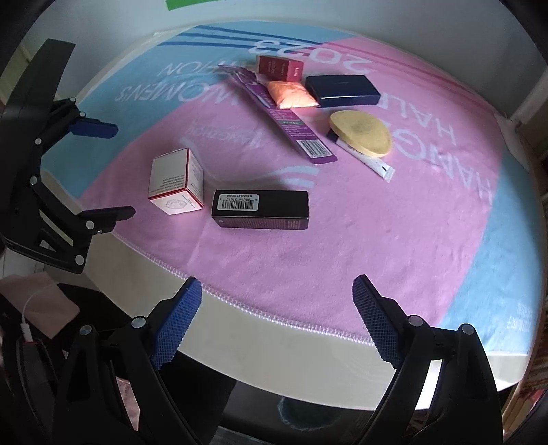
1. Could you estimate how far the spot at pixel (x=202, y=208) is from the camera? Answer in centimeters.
18.9cm
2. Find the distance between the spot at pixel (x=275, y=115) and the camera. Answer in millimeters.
198mm
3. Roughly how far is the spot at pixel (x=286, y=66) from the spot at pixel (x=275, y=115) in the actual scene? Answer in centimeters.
8.0cm
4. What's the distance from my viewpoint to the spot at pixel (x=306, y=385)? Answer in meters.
0.138m
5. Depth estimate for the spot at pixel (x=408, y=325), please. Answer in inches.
2.5in
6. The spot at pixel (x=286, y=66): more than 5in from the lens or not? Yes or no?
yes
